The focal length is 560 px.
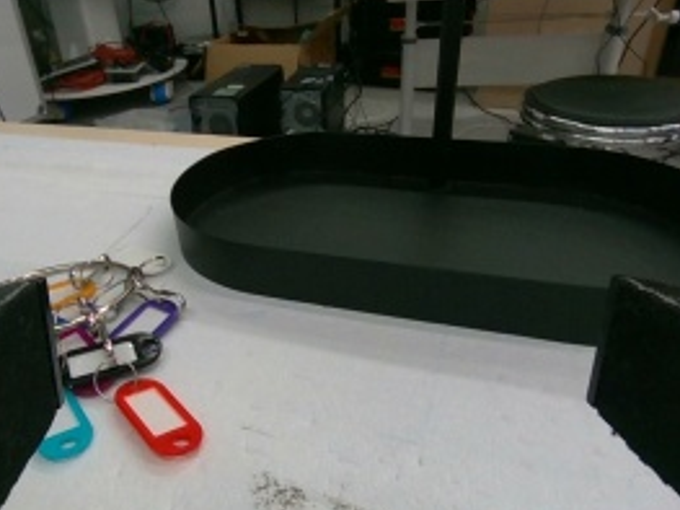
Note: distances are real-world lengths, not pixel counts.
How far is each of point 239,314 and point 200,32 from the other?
10.941ft

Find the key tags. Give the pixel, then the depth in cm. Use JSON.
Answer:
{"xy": [115, 355], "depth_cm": 23.3}

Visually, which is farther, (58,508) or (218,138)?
(218,138)

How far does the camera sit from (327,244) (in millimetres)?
329

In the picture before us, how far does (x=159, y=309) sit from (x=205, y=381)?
58 mm

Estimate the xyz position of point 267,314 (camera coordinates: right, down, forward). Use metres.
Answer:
(-0.036, 0.029, 0.273)

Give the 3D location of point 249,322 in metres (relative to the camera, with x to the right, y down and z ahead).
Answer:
(-0.044, 0.033, 0.268)

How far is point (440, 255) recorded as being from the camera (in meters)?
0.317

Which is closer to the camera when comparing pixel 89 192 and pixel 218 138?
pixel 89 192

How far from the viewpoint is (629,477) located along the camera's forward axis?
198 mm

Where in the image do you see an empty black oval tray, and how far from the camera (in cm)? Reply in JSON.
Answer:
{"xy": [466, 231], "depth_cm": 33.8}

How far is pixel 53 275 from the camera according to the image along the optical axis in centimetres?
30.3

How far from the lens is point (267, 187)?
0.394 metres

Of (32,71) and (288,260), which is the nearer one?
(288,260)

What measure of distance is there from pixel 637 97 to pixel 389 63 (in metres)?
2.007

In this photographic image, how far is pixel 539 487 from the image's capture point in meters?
0.193

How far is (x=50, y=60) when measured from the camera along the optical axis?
2.681 m

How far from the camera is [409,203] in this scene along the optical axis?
0.370m
